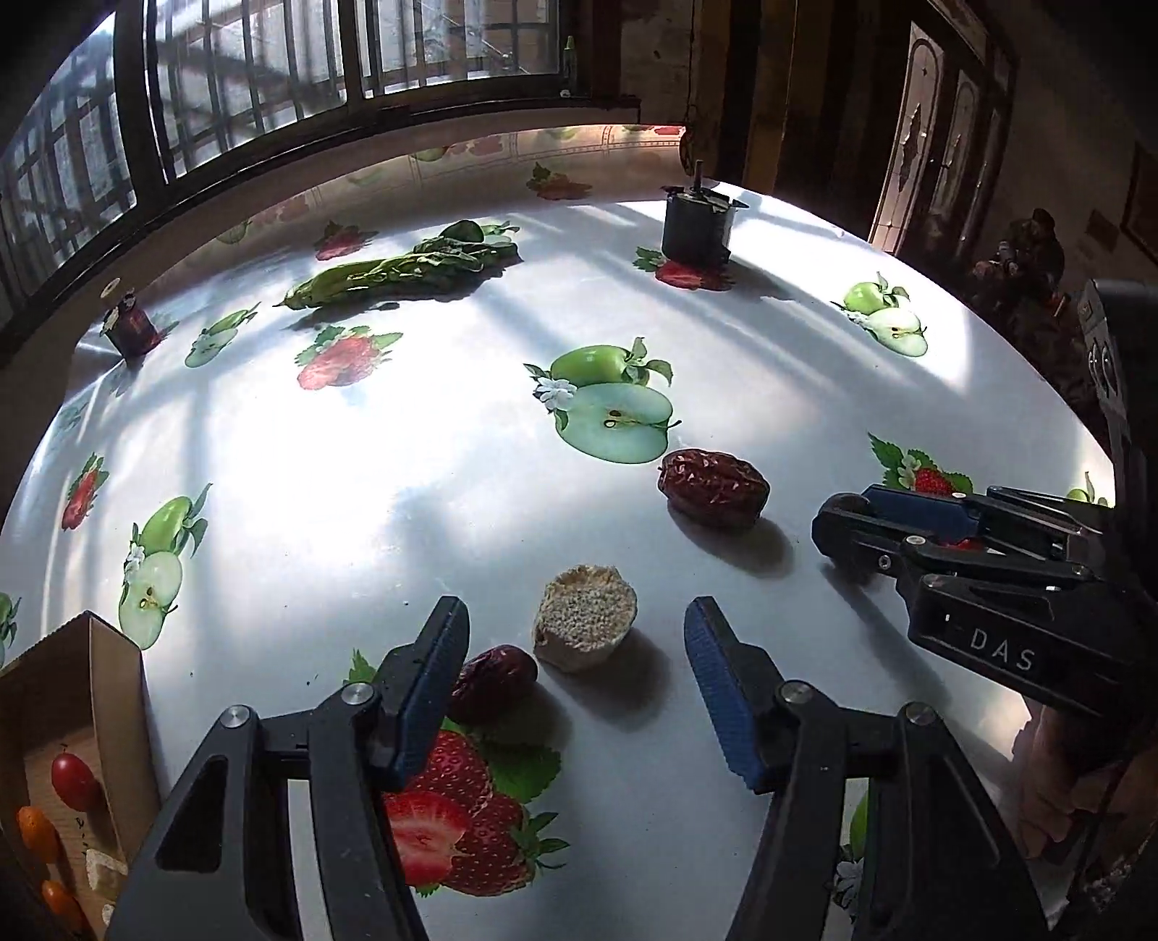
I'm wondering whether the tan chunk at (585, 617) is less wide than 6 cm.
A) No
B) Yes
B) Yes

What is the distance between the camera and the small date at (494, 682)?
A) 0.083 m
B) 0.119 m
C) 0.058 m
B) 0.119 m

